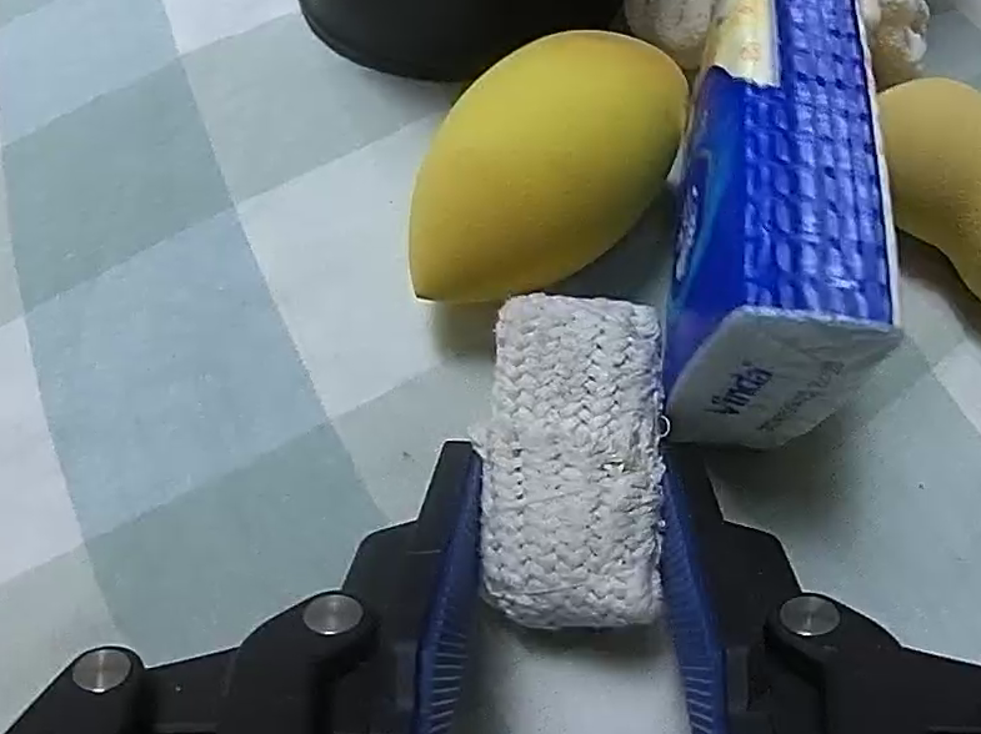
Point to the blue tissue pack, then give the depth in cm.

(x=780, y=176), 9.8 centimetres

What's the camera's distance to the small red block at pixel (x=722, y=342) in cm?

can't see any small red block

